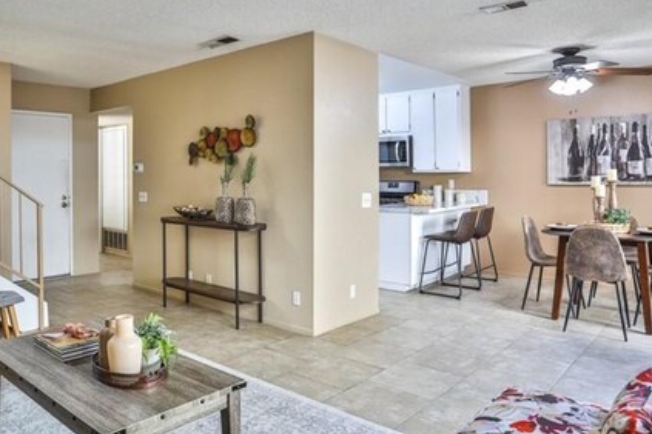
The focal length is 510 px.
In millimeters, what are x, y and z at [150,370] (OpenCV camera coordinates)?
(-712, 617, 2025)

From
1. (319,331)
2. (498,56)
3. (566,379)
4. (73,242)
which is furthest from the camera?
(73,242)

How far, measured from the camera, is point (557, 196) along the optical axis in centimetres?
663

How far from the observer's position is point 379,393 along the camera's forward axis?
128 inches

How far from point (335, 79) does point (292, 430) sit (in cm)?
285

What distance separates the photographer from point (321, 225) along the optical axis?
4.32 m

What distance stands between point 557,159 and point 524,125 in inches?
23.1

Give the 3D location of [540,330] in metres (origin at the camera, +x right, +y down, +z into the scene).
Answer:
(1.82, 0.96, 4.68)

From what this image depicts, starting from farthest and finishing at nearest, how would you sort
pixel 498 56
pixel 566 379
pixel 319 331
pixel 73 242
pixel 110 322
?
pixel 73 242 > pixel 498 56 > pixel 319 331 > pixel 566 379 > pixel 110 322

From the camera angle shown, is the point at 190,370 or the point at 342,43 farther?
the point at 342,43

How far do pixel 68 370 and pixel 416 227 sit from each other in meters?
4.48

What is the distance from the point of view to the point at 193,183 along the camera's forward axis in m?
5.25

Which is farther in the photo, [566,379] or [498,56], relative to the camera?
[498,56]

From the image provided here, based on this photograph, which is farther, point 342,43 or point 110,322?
point 342,43

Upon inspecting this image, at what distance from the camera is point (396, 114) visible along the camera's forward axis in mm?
7435

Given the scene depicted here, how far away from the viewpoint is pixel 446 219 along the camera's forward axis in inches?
263

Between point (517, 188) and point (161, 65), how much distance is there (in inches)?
187

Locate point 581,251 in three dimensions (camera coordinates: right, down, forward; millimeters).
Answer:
(2144, 279, 4606)

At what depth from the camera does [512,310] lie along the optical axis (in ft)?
17.5

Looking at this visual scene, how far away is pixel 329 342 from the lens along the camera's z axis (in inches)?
164

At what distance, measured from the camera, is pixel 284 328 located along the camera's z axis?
4470 mm

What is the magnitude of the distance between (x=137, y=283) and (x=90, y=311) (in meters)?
1.11

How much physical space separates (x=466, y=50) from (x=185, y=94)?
287 centimetres
